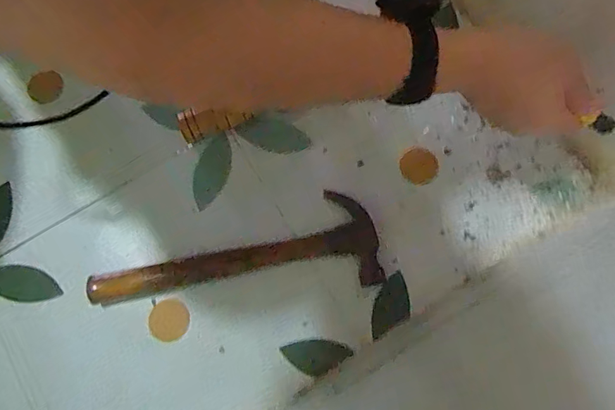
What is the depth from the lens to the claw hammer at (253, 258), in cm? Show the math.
Opposite edges: (87, 279), (377, 260)
Physical size across the line of sight ≈ 28.7 cm
Apparent size = √((377 - 87)² + (279 - 260)²) = 291 px
Focal length ≈ 440 px
Distance = focal length × physical size / apparent size = 440 × 28.7 / 291 = 43.4 cm
